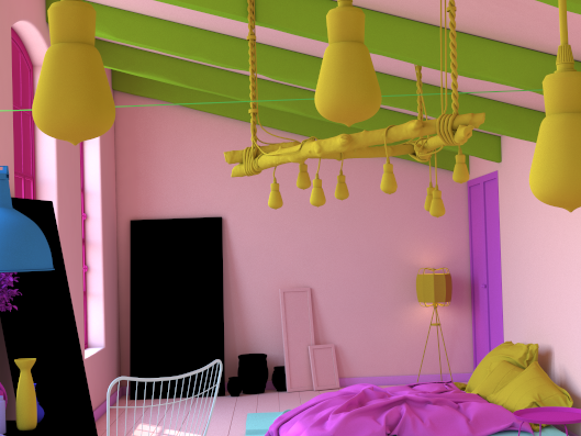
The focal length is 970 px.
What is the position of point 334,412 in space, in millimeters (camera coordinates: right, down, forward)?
(367, 1619, 8097)

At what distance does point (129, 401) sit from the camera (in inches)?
463

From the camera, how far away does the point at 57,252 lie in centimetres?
775

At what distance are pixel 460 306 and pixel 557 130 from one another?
1143 centimetres

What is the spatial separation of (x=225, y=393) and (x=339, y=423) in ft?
14.7

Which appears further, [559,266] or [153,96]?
[153,96]

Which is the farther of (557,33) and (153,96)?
(153,96)

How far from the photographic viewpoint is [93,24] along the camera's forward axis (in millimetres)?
1236

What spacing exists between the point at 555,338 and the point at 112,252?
5.63 m

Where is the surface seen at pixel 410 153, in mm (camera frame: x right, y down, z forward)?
(869, -470, 7040)

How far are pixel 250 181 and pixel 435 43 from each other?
19.4 feet

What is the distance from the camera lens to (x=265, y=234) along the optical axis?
12400 millimetres

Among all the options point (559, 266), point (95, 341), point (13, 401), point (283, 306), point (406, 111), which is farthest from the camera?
point (283, 306)

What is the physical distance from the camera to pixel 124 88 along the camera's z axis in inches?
484

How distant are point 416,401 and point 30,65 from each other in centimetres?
458

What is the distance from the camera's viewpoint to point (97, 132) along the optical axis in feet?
4.01

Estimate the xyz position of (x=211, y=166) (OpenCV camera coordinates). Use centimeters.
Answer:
(-100, -66, 1242)

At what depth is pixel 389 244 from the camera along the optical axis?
40.8ft

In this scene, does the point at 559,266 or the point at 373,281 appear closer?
the point at 559,266

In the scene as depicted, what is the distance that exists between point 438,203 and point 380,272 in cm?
624

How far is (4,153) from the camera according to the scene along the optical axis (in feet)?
23.8

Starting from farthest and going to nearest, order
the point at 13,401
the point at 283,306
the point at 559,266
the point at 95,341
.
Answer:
the point at 283,306 → the point at 95,341 → the point at 559,266 → the point at 13,401

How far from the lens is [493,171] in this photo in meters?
11.0
